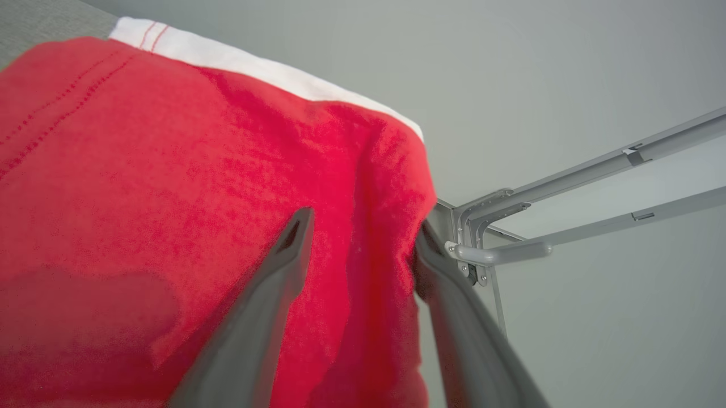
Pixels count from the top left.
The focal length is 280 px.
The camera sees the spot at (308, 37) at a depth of 43.9 cm.
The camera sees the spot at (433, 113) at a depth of 53.2 cm.
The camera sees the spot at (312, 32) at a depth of 43.3 cm.
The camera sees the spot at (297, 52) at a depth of 46.3 cm.
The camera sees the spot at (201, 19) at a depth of 41.1 cm.
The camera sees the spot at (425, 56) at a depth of 44.1 cm.
